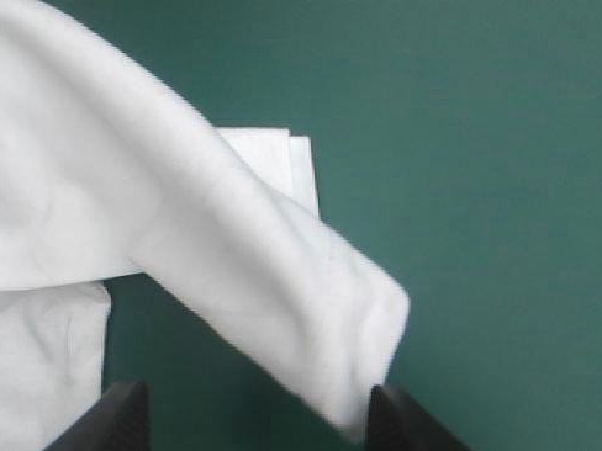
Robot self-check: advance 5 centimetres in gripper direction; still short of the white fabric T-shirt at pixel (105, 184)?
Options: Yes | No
Yes
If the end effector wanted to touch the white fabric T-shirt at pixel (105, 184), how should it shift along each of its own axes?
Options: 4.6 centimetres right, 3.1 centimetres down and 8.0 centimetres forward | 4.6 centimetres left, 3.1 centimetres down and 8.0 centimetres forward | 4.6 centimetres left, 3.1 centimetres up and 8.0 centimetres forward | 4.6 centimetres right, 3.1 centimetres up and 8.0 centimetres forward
4.6 centimetres left, 3.1 centimetres up and 8.0 centimetres forward
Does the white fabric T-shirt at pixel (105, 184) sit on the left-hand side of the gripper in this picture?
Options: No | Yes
Yes
